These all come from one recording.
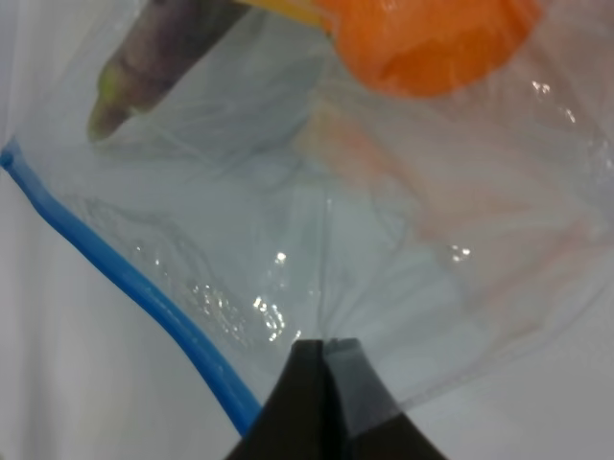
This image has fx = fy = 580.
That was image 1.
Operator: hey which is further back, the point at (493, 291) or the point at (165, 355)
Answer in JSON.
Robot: {"result": "point at (165, 355)"}
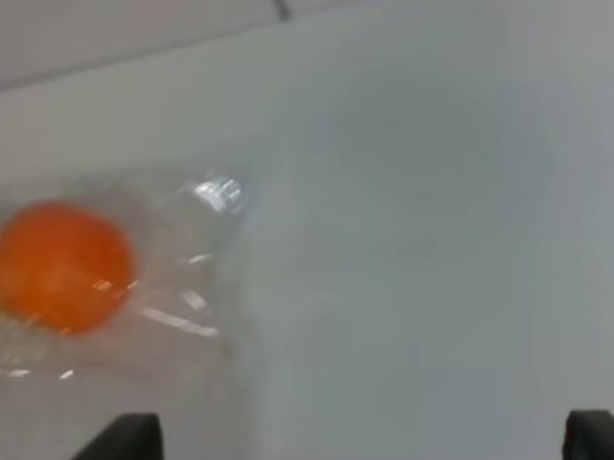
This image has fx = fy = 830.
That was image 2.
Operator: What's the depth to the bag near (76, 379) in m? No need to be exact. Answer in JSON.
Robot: {"result_m": 0.47}
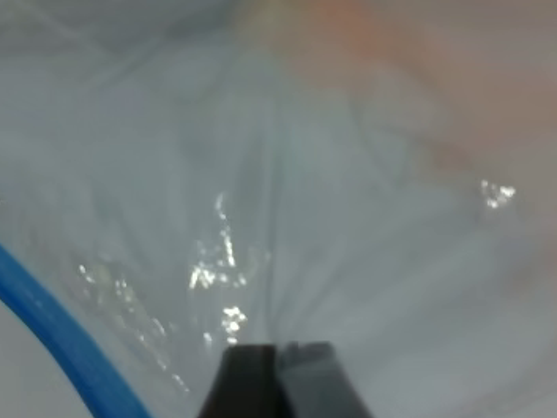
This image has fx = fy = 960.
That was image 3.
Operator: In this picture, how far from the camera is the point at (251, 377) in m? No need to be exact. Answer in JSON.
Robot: {"result_m": 0.11}
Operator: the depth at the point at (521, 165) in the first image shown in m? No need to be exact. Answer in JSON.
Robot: {"result_m": 0.18}
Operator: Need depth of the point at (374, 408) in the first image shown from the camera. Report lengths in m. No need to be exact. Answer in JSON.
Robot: {"result_m": 0.09}
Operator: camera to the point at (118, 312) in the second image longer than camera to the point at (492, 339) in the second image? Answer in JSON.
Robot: {"result": true}
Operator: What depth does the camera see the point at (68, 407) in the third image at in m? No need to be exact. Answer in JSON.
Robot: {"result_m": 0.35}
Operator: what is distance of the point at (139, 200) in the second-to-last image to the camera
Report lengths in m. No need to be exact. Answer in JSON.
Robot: {"result_m": 0.52}
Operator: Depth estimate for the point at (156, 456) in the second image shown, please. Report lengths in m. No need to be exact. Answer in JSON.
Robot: {"result_m": 0.12}
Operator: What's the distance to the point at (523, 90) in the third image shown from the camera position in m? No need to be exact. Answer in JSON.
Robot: {"result_m": 0.20}
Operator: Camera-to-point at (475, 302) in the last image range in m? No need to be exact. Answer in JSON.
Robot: {"result_m": 0.20}
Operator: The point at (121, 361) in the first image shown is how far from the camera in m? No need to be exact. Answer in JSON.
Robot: {"result_m": 0.43}
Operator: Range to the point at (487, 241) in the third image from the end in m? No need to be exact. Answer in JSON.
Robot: {"result_m": 0.19}
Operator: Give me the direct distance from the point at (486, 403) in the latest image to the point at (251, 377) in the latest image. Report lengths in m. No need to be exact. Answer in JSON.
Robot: {"result_m": 0.11}
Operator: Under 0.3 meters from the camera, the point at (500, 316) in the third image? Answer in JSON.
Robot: {"result": true}
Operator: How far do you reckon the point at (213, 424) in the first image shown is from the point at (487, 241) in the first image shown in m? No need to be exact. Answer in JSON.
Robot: {"result_m": 0.22}
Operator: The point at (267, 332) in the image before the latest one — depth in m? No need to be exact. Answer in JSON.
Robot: {"result_m": 0.45}
